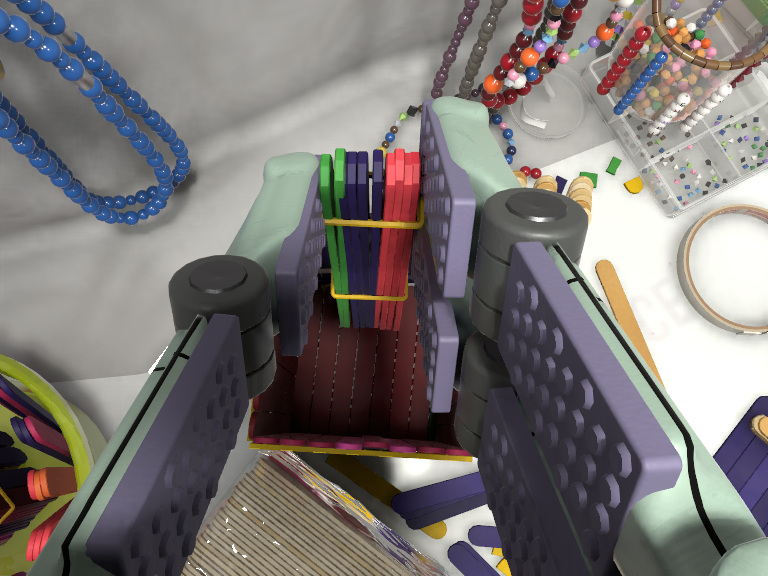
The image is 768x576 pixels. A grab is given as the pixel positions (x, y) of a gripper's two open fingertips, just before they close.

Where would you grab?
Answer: [[509, 144], [532, 100]]

